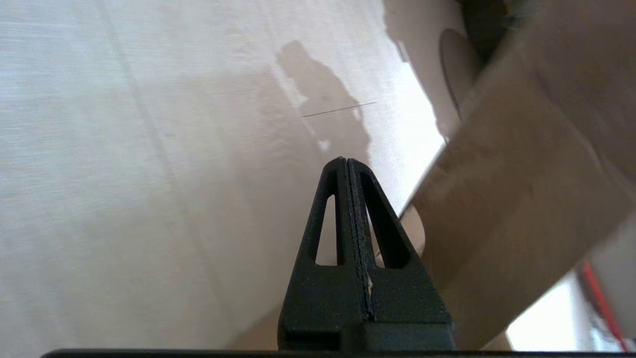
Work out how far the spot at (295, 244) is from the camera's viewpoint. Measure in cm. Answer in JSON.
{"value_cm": 40.6}
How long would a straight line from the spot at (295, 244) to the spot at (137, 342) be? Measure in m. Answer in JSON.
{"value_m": 0.193}
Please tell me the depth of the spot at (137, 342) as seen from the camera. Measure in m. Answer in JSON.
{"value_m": 0.271}
